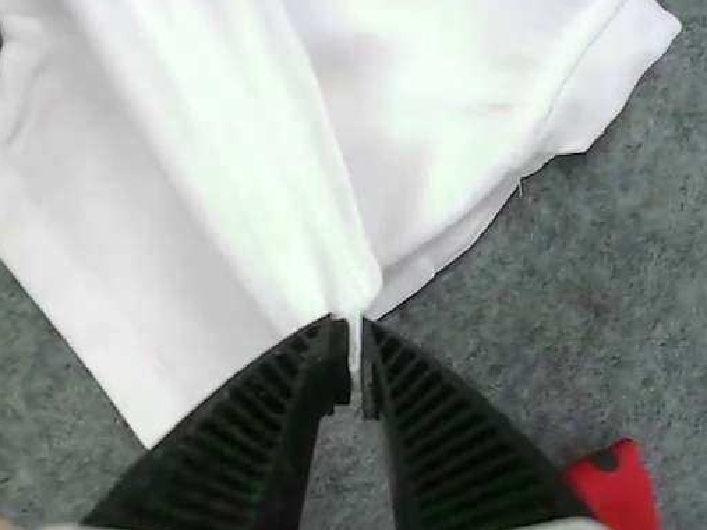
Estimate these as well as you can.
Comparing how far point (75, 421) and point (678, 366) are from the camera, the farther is point (678, 366).
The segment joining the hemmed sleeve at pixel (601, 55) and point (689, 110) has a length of 5.9 centimeters.
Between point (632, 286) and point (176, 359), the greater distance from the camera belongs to point (632, 286).
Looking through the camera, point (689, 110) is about 23.6 centimeters away.
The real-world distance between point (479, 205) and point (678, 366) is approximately 11.4 centimeters.
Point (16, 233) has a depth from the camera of 17.3 centimeters.
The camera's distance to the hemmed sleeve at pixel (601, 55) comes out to 20.1 centimeters.
